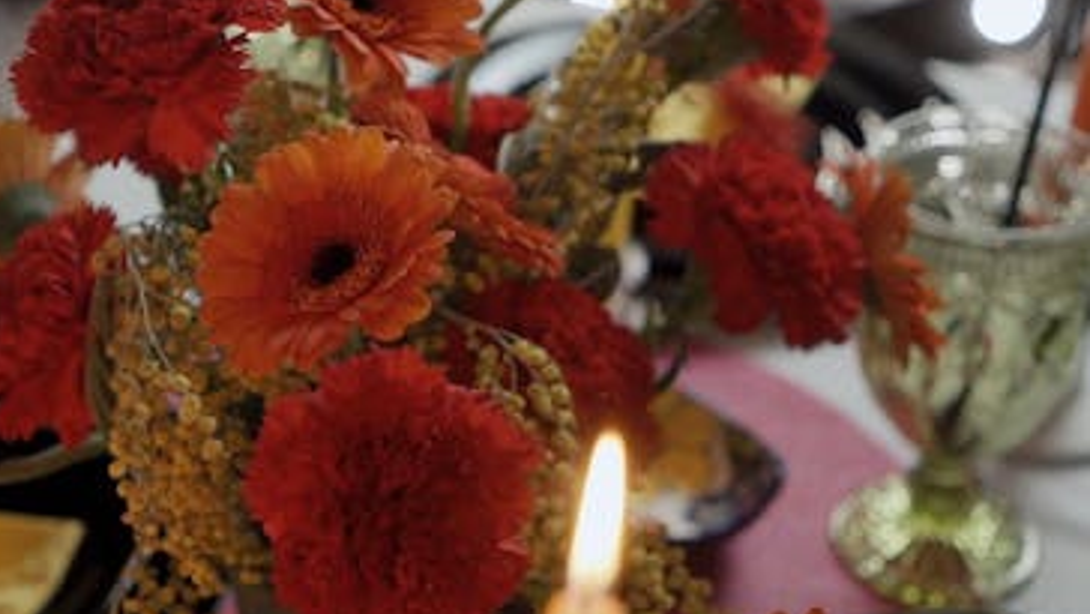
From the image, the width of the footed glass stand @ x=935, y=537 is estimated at 7.2 centimetres.
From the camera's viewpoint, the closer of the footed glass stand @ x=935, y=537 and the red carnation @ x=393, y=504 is the red carnation.
